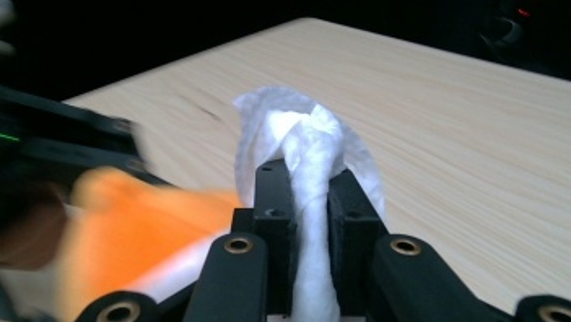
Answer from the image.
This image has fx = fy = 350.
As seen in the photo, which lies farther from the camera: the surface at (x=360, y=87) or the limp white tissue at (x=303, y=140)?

the surface at (x=360, y=87)

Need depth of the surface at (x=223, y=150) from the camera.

around 35.4 centimeters

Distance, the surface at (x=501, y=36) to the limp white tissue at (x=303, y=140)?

around 180.8 centimeters

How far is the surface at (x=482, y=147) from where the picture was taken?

around 33.7 centimeters

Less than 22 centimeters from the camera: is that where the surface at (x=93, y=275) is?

yes

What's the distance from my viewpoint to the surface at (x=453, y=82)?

around 44.2 centimeters

